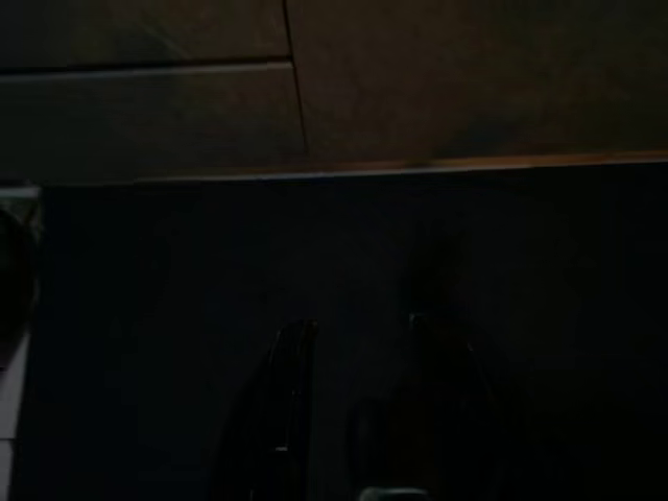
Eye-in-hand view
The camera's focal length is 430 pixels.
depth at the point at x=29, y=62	15 inches.
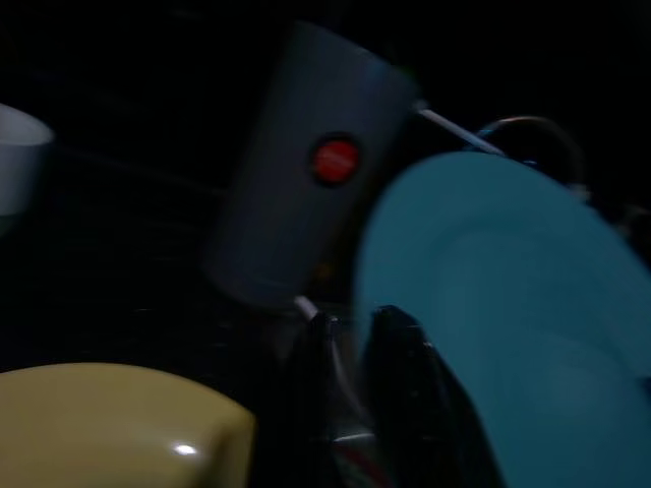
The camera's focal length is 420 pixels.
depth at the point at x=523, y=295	7 inches.
